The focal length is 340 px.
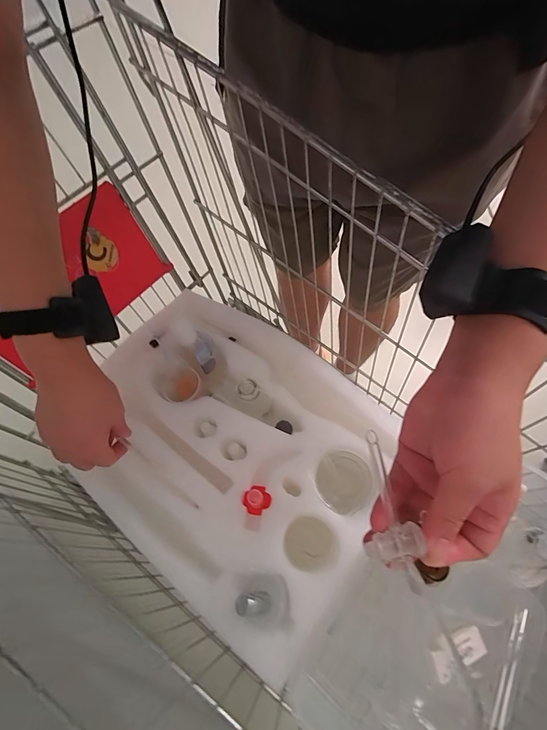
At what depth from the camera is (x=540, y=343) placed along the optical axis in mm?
230

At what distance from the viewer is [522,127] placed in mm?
369

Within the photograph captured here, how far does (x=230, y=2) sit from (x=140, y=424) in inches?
20.34

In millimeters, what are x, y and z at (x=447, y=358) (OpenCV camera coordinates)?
(130, -4, 257)

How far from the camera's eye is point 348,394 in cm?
48.4

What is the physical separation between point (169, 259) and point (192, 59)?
271mm

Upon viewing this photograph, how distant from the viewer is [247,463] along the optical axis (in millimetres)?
443

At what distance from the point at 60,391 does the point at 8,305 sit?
0.294ft

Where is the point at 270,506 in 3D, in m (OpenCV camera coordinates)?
(-0.004, 0.172, 0.418)

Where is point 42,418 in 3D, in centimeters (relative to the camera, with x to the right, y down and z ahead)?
(-23.9, 5.5, 35.4)

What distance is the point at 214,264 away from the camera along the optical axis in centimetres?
67.0

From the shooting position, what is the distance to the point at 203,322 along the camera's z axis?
1.817 feet

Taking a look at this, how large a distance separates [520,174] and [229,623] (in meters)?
0.500

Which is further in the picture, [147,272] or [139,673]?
[139,673]

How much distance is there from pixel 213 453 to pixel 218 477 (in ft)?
0.105

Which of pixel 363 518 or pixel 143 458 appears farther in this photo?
pixel 143 458

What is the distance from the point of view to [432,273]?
0.243 m

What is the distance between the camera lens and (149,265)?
548 millimetres

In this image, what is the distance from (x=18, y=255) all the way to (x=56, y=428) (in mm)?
172

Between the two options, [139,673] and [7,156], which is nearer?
[7,156]

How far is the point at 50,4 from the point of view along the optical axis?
34.6 centimetres

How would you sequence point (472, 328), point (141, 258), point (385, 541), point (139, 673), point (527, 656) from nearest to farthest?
point (385, 541) < point (472, 328) < point (527, 656) < point (141, 258) < point (139, 673)

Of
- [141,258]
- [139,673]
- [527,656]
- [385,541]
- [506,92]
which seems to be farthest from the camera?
[139,673]
